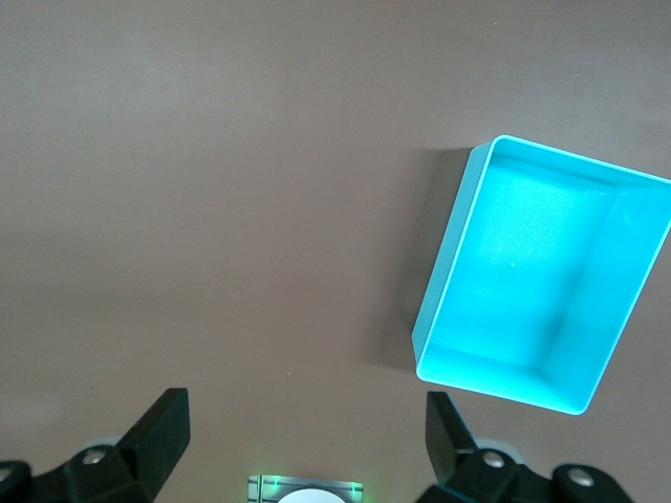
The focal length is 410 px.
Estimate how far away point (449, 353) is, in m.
0.613
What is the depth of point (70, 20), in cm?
52.1
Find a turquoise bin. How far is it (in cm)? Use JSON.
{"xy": [556, 235], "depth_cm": 58.5}
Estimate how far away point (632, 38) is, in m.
0.527
